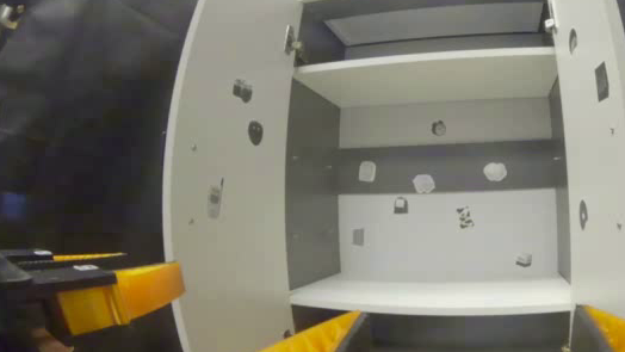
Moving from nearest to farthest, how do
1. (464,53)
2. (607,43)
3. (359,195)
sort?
(607,43) → (464,53) → (359,195)

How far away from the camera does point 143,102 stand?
1.20 metres

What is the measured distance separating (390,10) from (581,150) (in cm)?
50.6

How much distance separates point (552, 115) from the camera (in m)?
0.69

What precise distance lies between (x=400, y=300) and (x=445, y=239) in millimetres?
267

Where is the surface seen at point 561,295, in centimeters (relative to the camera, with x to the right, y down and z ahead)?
(39.7, 24.3, 51.5)

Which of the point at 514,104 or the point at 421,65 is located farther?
the point at 514,104

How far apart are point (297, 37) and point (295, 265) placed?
477 millimetres

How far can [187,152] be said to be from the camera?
44.8 centimetres

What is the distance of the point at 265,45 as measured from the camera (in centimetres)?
59.5

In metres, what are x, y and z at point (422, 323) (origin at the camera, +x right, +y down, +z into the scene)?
(0.246, 0.424, 0.867)

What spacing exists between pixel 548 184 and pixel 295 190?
0.54 metres

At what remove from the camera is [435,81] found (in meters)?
0.70

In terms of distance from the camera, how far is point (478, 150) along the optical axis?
0.80 metres

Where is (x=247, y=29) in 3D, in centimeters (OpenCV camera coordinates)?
(-11.5, -24.2, 54.3)

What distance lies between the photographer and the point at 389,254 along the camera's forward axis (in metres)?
0.87

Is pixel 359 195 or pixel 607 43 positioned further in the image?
pixel 359 195

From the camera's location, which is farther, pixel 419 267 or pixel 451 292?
pixel 419 267

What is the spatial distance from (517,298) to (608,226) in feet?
1.03

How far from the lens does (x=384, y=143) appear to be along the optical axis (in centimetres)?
89.9

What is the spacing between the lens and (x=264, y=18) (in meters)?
0.58

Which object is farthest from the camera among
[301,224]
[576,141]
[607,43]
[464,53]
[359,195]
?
[359,195]

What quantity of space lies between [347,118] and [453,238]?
418mm
